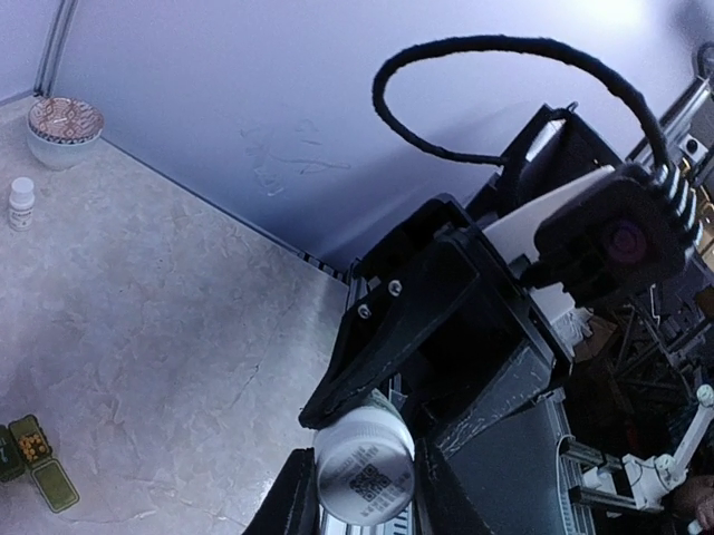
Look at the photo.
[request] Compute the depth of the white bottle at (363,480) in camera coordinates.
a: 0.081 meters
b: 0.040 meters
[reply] a
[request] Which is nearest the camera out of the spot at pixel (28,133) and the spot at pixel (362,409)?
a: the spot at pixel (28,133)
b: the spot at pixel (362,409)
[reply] b
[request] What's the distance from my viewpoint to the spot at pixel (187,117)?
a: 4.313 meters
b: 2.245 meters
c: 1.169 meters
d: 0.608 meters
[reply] d
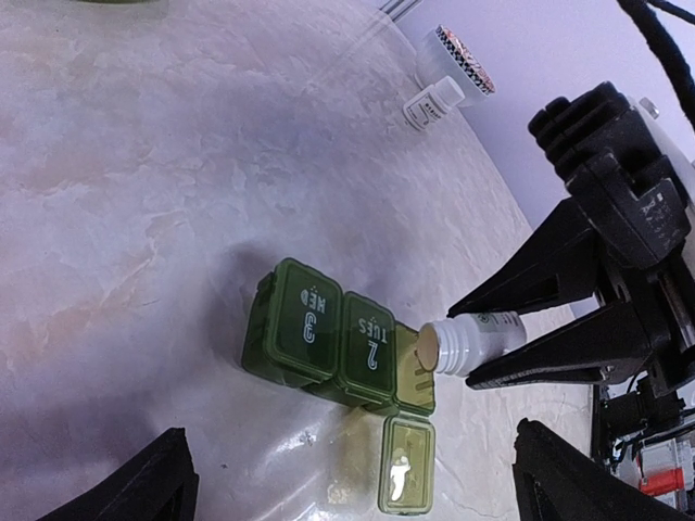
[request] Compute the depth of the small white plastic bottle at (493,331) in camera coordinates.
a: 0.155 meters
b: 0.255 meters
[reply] a
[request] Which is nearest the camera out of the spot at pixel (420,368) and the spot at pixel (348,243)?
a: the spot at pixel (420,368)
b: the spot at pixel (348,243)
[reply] a
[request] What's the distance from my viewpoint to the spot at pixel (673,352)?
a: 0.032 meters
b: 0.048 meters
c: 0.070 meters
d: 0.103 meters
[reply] d
